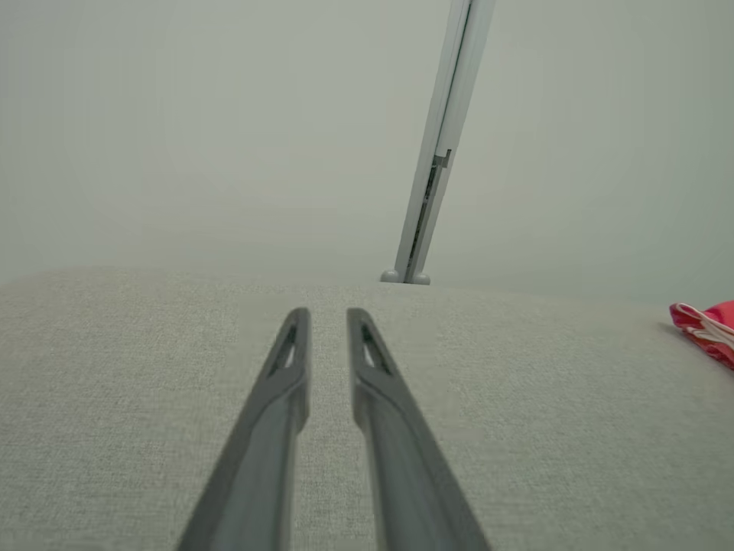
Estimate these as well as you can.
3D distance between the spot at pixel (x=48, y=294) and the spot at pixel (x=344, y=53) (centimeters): 55.3
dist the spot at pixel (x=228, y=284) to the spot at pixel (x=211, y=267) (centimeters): 39.0
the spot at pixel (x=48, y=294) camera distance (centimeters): 34.1
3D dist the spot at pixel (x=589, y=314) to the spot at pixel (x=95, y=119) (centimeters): 80.3
